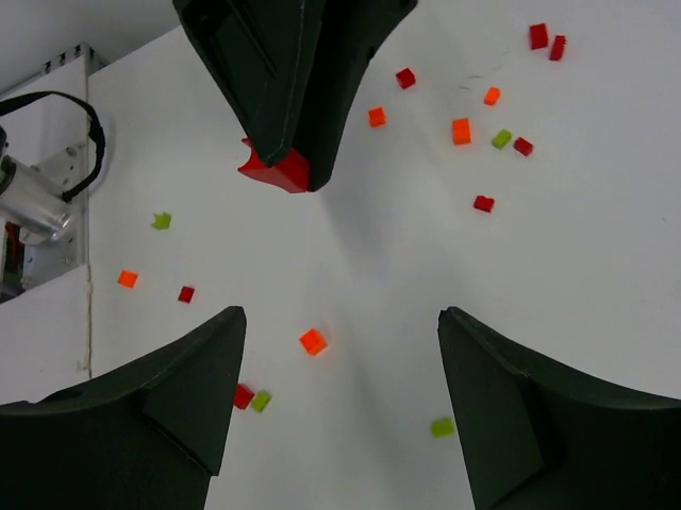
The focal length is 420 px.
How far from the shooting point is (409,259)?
0.369m

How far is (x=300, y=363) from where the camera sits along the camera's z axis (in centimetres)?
36.2

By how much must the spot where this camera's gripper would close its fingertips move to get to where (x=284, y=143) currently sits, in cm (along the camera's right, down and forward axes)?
(-2.4, -7.0, 2.6)

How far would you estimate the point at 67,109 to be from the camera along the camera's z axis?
0.618m

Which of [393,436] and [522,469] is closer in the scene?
[522,469]

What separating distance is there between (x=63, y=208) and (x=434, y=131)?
1.477ft

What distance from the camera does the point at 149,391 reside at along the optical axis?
8.0 cm

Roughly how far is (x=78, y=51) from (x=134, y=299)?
50.9cm

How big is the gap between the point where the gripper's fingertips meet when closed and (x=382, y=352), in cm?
20.5

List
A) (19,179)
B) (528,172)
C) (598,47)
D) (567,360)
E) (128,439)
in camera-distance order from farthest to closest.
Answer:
1. (19,179)
2. (598,47)
3. (528,172)
4. (567,360)
5. (128,439)

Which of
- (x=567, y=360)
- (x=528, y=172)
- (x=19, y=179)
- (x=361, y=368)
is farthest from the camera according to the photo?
(x=19, y=179)

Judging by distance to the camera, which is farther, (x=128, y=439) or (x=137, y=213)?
(x=137, y=213)

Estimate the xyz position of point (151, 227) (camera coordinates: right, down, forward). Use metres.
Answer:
(-0.226, -0.037, 0.479)

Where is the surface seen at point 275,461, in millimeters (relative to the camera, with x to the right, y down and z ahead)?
(-59, 163, 335)

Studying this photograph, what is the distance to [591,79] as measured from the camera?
0.385 m

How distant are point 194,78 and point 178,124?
0.080 meters

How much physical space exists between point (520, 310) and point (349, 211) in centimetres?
17.9

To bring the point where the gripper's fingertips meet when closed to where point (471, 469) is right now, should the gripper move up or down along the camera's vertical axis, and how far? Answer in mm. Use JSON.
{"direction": "down", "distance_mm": 37}

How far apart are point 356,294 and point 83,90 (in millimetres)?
564

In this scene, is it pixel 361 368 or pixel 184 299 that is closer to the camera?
pixel 361 368

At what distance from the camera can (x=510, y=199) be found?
36.3 cm

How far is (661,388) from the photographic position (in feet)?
0.914

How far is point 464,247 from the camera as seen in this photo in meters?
0.359

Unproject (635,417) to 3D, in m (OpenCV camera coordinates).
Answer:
(0.035, 0.019, 0.051)

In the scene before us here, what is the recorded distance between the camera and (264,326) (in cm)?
38.6

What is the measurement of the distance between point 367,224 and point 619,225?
208mm

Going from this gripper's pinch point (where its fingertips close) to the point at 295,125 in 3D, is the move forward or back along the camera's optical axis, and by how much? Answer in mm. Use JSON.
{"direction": "forward", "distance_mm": 28}
